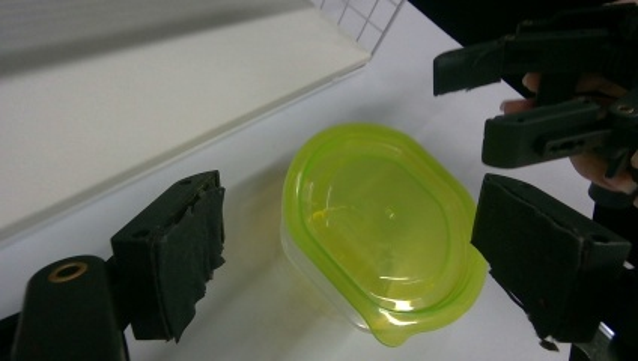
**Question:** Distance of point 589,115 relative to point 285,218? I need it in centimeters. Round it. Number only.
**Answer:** 13

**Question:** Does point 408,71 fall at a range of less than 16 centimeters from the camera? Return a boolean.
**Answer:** false

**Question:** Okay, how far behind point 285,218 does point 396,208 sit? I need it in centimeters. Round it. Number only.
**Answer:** 3

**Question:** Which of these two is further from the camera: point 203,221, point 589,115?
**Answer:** point 589,115

